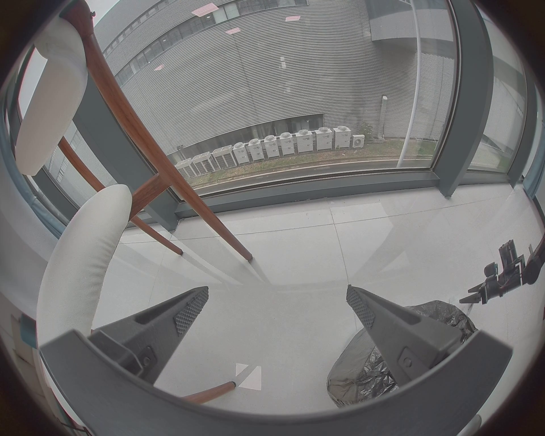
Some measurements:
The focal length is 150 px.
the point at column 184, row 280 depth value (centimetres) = 50.0
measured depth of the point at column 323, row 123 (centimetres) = 44.8
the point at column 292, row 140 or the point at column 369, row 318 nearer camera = point at column 369, row 318
